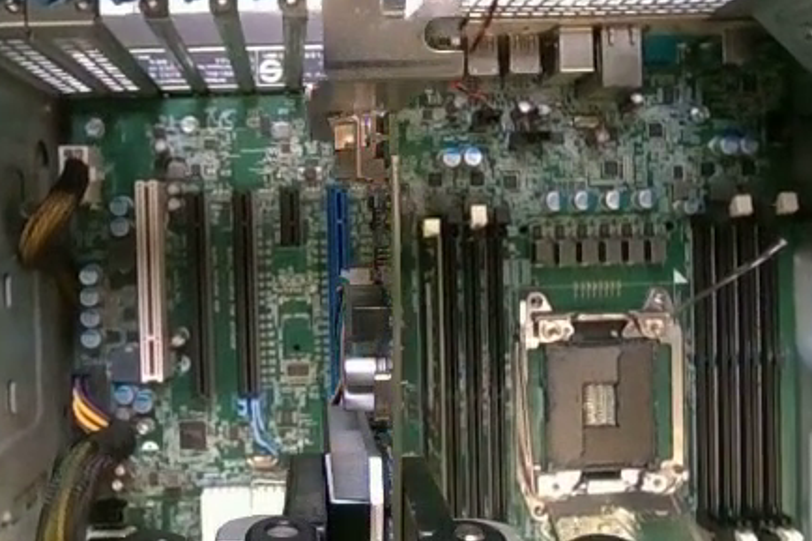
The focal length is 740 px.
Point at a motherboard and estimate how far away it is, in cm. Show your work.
Position in the image: (594, 384)
Opposite edges: (76, 334), (790, 318)
Span in pixels = √((790 - 76)² + (334 - 318)²) = 714 px
Real span ≈ 31.8 cm
Depth = focal length · real span / span in pixels = 740 · 31.8 / 714 = 33.0 cm
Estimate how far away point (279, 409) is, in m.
0.327
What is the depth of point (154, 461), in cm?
32.6
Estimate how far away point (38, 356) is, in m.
0.296
